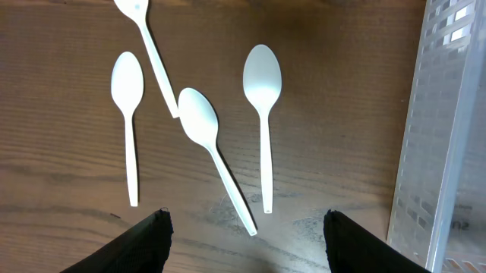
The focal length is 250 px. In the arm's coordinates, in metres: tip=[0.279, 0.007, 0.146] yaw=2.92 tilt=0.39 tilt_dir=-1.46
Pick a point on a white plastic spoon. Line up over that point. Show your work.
White plastic spoon: pixel (127, 76)
Spot straight below the gripper: (264, 156)
Error right in the image ≈ -0.148 m
Error up in the image ≈ 0.082 m
Image right, in the arm's axes = (cos(yaw), sin(yaw)) = (cos(2.92), sin(2.92)) = (-0.976, 0.220)
Image up, in the arm's axes = (-sin(yaw), cos(yaw)) = (-0.220, -0.976)
Move = error right × image right + error up × image up = -0.148 × (-0.976, 0.220) + 0.082 × (-0.220, -0.976) = (0.126, -0.113) m
Target = tip + move = (0.279, 0.007) + (0.126, -0.113) = (0.405, -0.106) m
Length of the move = √(0.126² + (-0.113)²) = 0.169 m
Lined up already (within 0.02 m)? 0.169 ≥ 0.02, so no
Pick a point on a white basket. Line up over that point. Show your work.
White basket: pixel (437, 221)
Spot straight below the gripper: (264, 156)
Error right in the image ≈ 0.114 m
Error up in the image ≈ -0.024 m
Image right, in the arm's axes = (cos(yaw), sin(yaw)) = (cos(2.92), sin(2.92)) = (-0.976, 0.220)
Image up, in the arm's axes = (-sin(yaw), cos(yaw)) = (-0.220, -0.976)
Move = error right × image right + error up × image up = 0.114 × (-0.976, 0.220) + (-0.024) × (-0.220, -0.976) = (-0.106, 0.049) m
Target = tip + move = (0.279, 0.007) + (-0.106, 0.049) = (0.173, 0.056) m
Length of the move = √((-0.106)² + 0.049²) = 0.117 m
Lined up already (within 0.02 m)? 0.117 ≥ 0.02, so no
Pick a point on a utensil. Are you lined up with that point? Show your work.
Utensil: pixel (262, 75)
Spot straight below the gripper: (264, 156)
Error right in the image ≈ -0.004 m
Error up in the image ≈ 0.080 m
Image right, in the arm's axes = (cos(yaw), sin(yaw)) = (cos(2.92), sin(2.92)) = (-0.976, 0.220)
Image up, in the arm's axes = (-sin(yaw), cos(yaw)) = (-0.220, -0.976)
Move = error right × image right + error up × image up = -0.004 × (-0.976, 0.220) + 0.080 × (-0.220, -0.976) = (-0.014, -0.079) m
Target = tip + move = (0.279, 0.007) + (-0.014, -0.079) = (0.265, -0.072) m
Length of the move = √((-0.014)² + (-0.079)²) = 0.080 m
Lined up (within 0.02 m)? 0.080 ≥ 0.02, so no
